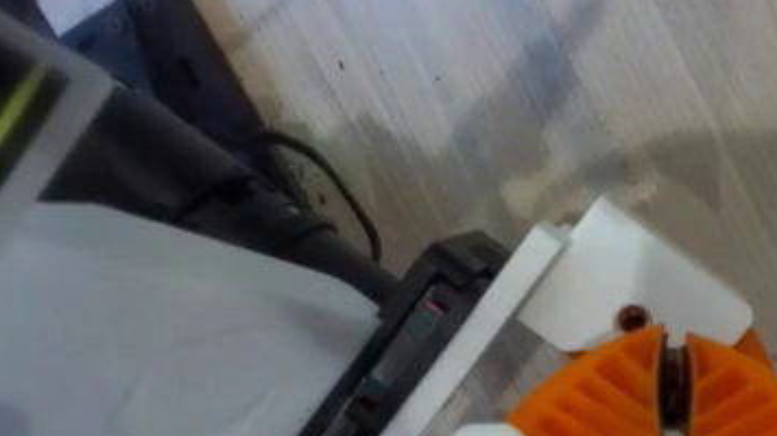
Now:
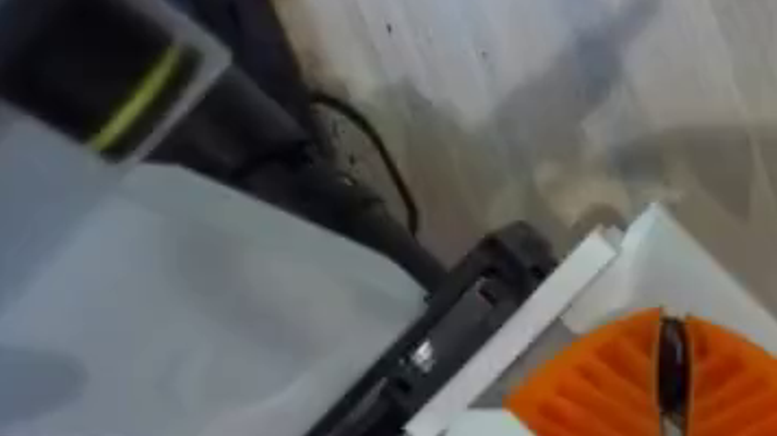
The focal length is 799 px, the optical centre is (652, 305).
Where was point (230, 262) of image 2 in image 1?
[160, 295]
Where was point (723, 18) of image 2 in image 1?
[668, 12]
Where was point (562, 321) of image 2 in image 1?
[519, 321]
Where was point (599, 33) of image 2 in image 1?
[547, 43]
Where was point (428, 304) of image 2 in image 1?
[381, 318]
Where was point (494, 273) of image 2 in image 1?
[442, 280]
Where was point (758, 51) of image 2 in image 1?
[707, 39]
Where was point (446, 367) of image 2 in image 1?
[407, 379]
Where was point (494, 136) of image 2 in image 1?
[458, 157]
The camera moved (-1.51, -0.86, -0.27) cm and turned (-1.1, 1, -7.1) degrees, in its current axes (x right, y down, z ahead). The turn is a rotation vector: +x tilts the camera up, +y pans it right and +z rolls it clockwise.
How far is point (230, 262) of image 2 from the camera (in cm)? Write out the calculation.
Same point in image 1: (160, 295)
Lens distortion: small
Without the rotation = (160, 295) rotated by (1.1, -1, 7.1) degrees = (146, 217)
Disparity in x = 146 - 230 = -84 px
Pixels from centre = 146 - 652 = -506 px
Depth = (focal length * move right - pixels from centre * move ahead) / disparity = (799 * (-1.51) - (-506) * (-0.27)) / (-84) = (-1206.49 - 136.62) / (-84) = -1343.11 / (-84) = 16.0 cm
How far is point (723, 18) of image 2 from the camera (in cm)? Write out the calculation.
Same point in image 1: (668, 12)
Lens distortion: small
Without the rotation = (668, 12) rotated by (1.1, -1, 7.1) degrees = (691, -2)
Disparity in x = 691 - 723 = -32 px
Pixels from centre = 691 - 652 = 39 px
Depth = (focal length * move right - pixels from centre * move ahead) / disparity = (799 * (-1.51) - 39 * (-0.27)) / (-32) = (-1206.49 - (-10.53)) / (-32) = -1195.96 / (-32) = 37.4 cm
